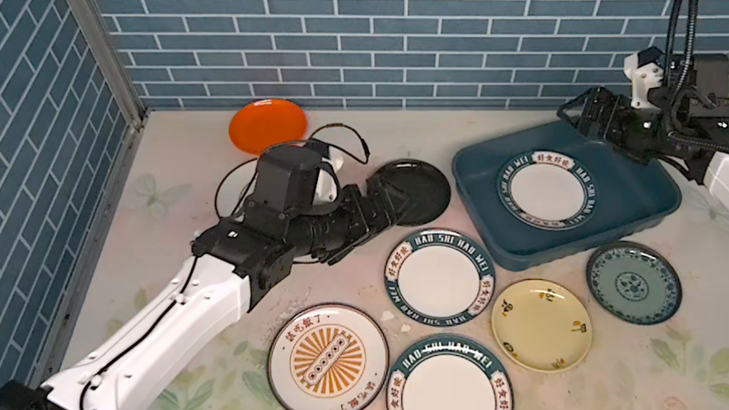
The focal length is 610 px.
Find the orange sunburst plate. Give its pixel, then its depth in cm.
(327, 361), 89.9 cm
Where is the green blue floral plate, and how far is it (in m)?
(635, 282), 0.993 m
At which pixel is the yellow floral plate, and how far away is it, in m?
(539, 323), 0.946 m
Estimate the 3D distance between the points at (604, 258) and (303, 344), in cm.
51.0
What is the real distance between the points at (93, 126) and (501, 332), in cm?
83.3
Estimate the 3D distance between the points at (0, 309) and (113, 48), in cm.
51.7
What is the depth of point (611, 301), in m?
0.967
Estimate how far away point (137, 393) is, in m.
0.466
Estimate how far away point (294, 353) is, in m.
0.911
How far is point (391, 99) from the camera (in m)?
1.284
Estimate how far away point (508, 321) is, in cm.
94.6
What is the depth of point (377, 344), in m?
0.913
